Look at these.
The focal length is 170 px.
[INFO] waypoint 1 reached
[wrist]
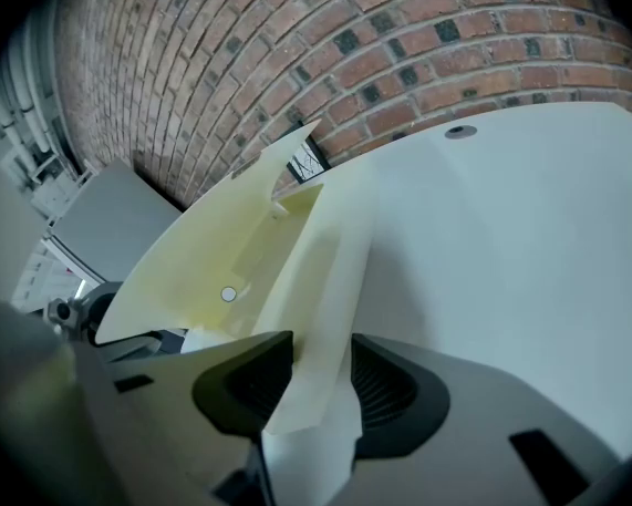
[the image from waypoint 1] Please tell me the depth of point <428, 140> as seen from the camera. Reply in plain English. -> The camera sees point <428, 140> at a depth of 0.239 metres.
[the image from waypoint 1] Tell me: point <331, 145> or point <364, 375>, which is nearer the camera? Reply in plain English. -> When point <331, 145> and point <364, 375> are compared by distance to the camera, the closer is point <364, 375>.
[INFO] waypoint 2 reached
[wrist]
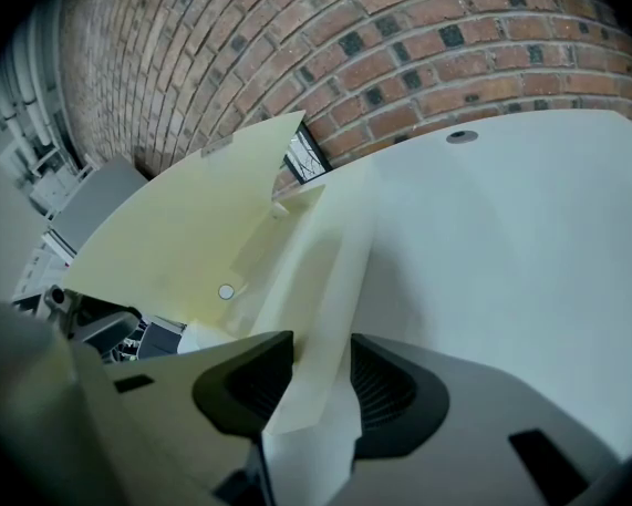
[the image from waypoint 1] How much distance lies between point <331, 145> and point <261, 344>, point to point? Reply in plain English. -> Going straight from point <331, 145> to point <261, 344> covers 0.447 metres.
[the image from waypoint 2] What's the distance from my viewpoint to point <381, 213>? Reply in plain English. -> From the lens, point <381, 213> is about 0.221 metres away.
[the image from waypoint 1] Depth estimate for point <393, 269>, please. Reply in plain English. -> Measured from the camera, point <393, 269> is 0.159 metres away.
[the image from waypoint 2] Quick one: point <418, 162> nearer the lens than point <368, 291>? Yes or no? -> no
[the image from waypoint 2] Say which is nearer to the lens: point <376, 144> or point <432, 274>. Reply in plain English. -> Of point <376, 144> and point <432, 274>, nearest the camera position is point <432, 274>.
